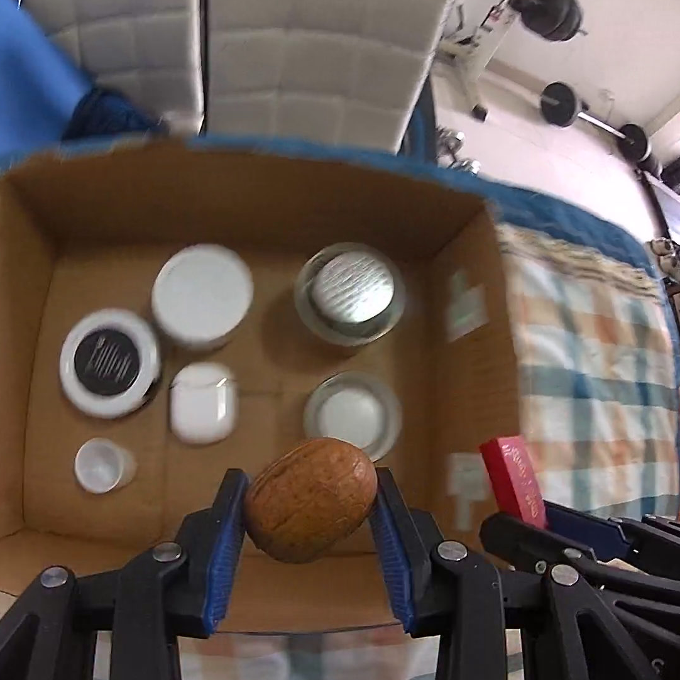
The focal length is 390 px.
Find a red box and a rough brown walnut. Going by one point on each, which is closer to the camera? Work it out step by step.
Red box: pixel (507, 459), depth ≈ 15.0 cm
Rough brown walnut: pixel (315, 496), depth ≈ 9.7 cm
Depths: 9.7 < 15.0
Closer to the camera: rough brown walnut
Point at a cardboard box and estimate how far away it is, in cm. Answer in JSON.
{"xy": [70, 238], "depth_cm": 26.1}
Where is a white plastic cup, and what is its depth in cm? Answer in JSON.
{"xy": [102, 467], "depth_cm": 21.3}
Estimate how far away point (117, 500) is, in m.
0.244
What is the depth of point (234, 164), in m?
0.202
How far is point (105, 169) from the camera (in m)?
0.192
